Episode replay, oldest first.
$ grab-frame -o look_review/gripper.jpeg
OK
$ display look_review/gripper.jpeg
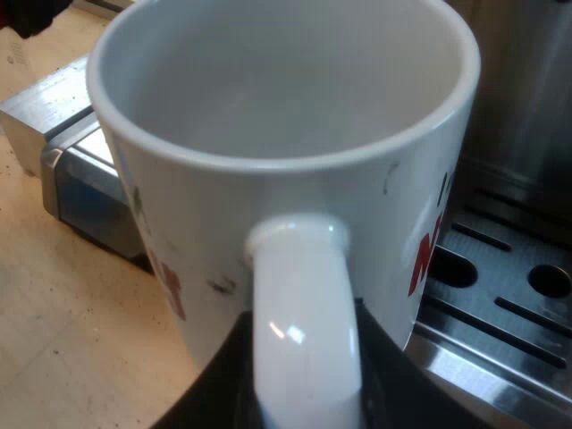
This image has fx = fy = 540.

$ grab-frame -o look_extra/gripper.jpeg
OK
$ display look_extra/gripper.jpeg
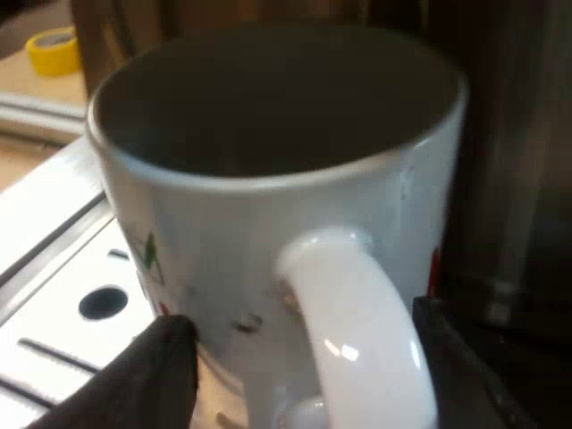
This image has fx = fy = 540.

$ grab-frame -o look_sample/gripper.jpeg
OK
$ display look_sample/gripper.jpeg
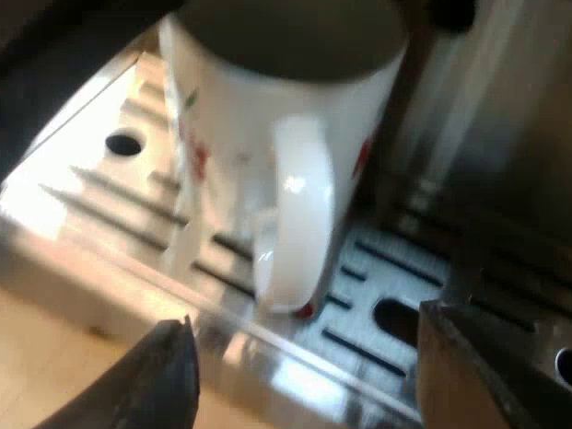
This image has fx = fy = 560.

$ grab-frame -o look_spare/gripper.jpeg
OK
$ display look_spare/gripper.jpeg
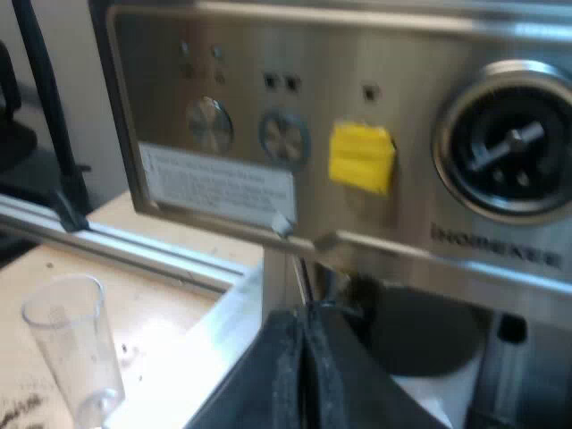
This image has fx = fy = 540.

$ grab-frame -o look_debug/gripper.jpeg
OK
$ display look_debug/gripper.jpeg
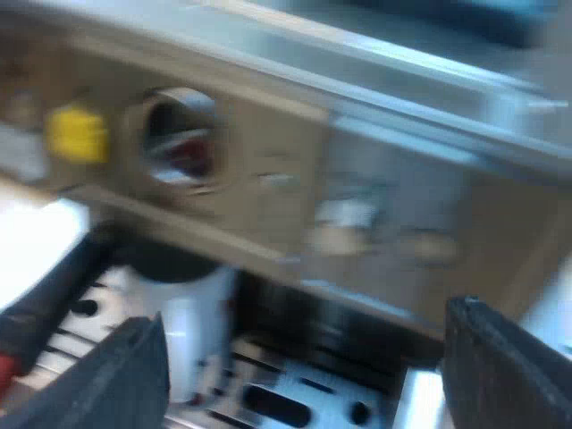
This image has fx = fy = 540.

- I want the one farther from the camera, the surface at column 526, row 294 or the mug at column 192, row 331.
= mug at column 192, row 331
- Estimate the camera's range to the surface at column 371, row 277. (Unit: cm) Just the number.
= 22.9
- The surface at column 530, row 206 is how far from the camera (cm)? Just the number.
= 19.4
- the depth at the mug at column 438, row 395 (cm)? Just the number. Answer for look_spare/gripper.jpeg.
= 28.8
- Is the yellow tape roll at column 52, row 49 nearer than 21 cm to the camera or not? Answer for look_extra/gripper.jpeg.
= no
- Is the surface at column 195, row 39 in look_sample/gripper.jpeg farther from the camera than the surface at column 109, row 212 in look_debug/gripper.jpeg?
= no
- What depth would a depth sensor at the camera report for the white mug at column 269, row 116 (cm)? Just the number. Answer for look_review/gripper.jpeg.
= 16.7
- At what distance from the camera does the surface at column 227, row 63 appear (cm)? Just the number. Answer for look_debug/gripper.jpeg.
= 19.5
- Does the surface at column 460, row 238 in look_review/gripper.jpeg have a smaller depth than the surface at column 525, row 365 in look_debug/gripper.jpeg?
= no
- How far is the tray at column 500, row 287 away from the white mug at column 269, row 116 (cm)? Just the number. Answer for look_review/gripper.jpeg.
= 14.5
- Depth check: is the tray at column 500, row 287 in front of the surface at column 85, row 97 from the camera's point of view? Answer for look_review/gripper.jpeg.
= yes
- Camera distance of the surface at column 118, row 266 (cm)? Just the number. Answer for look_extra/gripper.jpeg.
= 22.9
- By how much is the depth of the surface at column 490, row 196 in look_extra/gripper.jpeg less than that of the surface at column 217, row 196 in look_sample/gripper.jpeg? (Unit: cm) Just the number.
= 4.4
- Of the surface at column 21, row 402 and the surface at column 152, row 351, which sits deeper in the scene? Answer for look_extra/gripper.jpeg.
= surface at column 21, row 402
